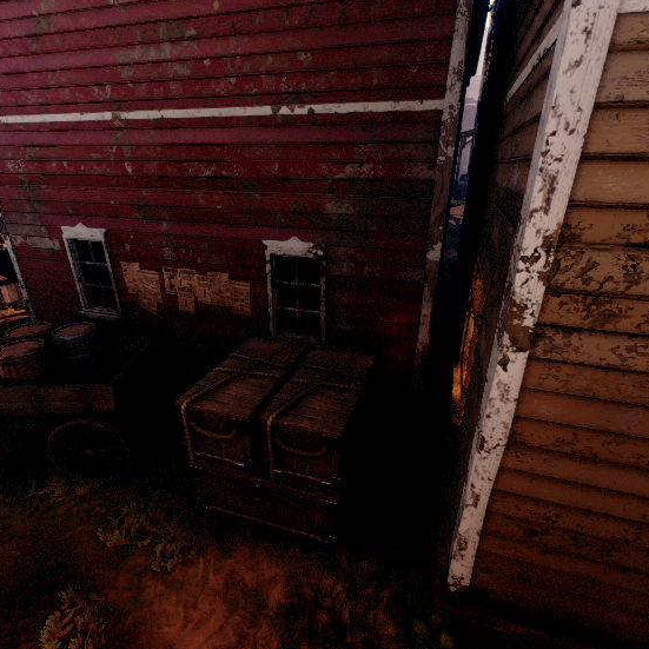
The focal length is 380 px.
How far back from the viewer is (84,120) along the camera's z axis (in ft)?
19.4

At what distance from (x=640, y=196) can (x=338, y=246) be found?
385cm

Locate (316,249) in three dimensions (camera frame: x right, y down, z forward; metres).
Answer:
(-0.12, -1.08, 5.48)

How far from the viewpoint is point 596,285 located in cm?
200

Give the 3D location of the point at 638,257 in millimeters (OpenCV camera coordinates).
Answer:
(1583, -334, 1896)

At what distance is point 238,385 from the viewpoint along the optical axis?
15.9ft

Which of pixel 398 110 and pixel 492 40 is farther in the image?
pixel 492 40

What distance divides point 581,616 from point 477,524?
3.67 ft

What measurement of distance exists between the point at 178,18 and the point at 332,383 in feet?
16.6

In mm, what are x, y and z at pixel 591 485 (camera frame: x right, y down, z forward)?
(1762, 1066, 2433)

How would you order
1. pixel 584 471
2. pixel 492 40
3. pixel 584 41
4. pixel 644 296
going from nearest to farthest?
1. pixel 584 41
2. pixel 644 296
3. pixel 584 471
4. pixel 492 40

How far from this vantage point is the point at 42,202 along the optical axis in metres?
6.78

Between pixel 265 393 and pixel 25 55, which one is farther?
pixel 25 55

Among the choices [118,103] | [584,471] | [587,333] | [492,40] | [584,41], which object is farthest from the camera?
[492,40]

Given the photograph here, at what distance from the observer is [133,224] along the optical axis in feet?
20.8

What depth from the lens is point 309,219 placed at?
5.38m

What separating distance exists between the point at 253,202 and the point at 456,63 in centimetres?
300

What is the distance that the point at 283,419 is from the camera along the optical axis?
420 centimetres

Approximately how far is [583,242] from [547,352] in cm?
64

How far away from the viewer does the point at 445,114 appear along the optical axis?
440cm

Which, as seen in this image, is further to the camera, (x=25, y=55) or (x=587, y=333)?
(x=25, y=55)

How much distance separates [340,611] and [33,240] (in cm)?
799

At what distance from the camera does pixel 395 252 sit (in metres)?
5.18
